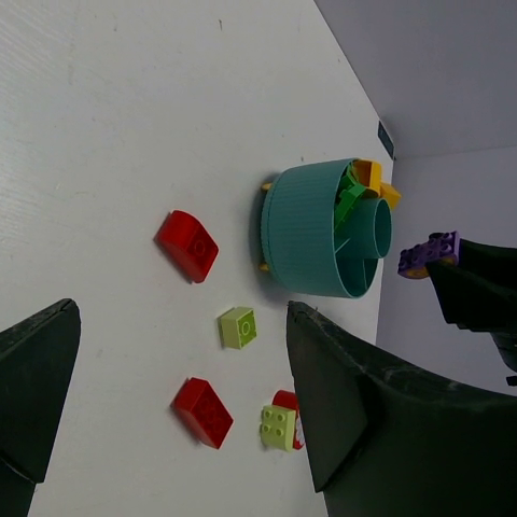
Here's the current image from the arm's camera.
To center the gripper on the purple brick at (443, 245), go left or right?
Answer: right
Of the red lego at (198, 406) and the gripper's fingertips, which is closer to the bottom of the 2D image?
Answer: The red lego at (198, 406).
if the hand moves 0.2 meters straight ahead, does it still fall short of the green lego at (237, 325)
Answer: No.
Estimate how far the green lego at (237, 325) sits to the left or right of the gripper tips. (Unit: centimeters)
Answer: right: 4.4
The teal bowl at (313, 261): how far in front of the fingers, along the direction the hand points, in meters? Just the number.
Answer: 0.181
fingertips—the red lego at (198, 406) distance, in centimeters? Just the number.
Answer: 24.0
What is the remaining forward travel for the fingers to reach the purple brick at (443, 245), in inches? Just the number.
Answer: 7.8
